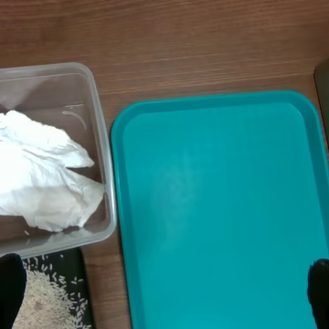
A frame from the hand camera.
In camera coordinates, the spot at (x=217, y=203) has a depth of 410 millimeters.
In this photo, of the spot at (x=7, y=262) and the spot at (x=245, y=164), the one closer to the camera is the spot at (x=7, y=262).
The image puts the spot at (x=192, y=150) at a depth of 416 millimeters.
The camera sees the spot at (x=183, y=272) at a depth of 389 millimeters.
